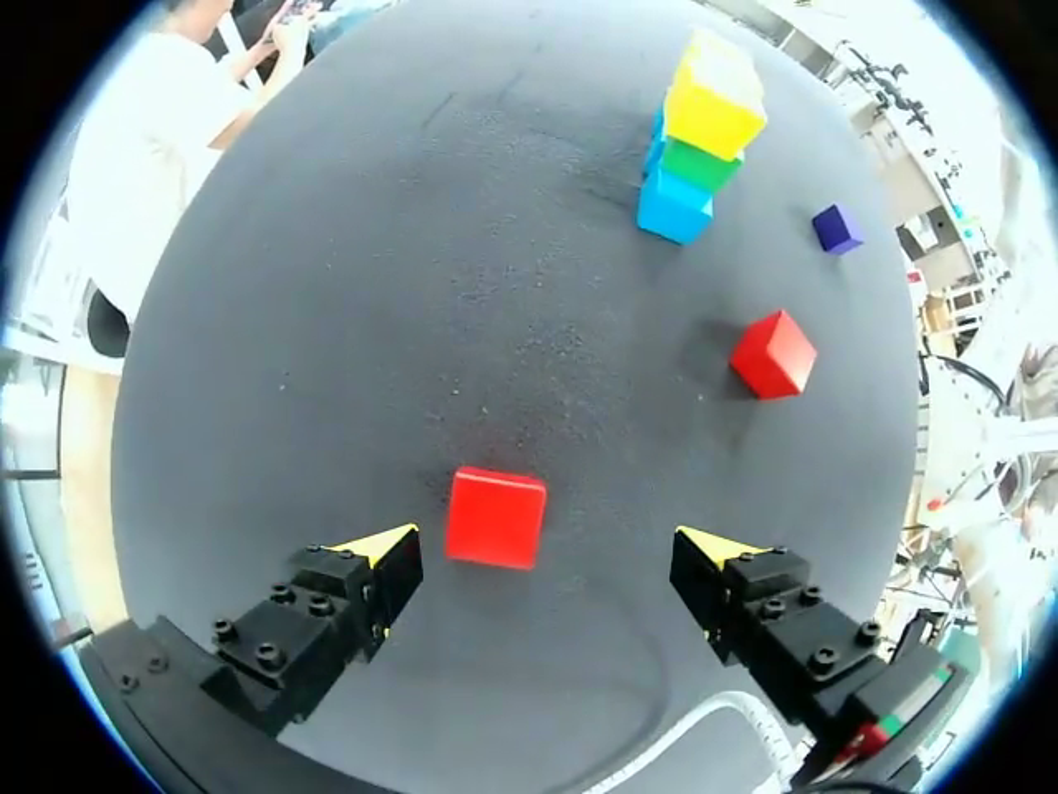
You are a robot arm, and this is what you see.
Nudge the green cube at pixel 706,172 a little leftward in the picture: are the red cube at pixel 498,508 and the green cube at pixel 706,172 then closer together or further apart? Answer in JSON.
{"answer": "closer together"}

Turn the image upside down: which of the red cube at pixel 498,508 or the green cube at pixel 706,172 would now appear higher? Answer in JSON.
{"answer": "the red cube"}

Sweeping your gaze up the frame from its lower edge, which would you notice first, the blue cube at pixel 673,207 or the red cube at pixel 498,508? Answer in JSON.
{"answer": "the red cube"}

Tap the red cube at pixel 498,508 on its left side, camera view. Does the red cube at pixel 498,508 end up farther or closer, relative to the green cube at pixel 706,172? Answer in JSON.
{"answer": "closer"}

